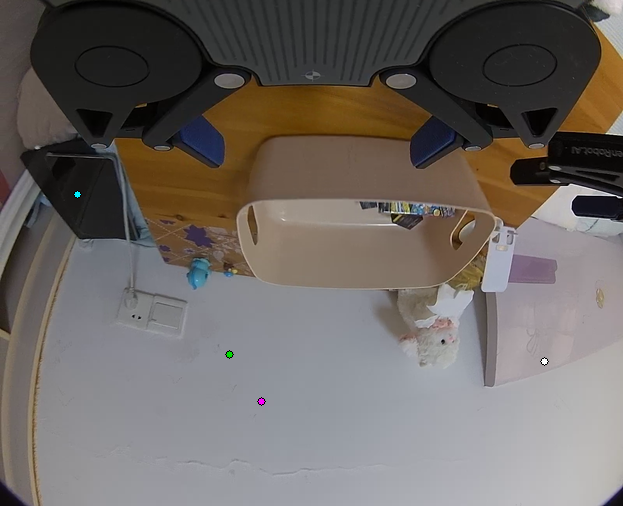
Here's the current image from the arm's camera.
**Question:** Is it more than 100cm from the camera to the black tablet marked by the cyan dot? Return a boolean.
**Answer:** false

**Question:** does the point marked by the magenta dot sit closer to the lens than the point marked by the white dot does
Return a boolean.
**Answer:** true

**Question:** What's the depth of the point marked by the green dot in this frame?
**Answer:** 57.0cm

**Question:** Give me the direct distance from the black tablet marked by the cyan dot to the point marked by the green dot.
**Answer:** 48.8cm

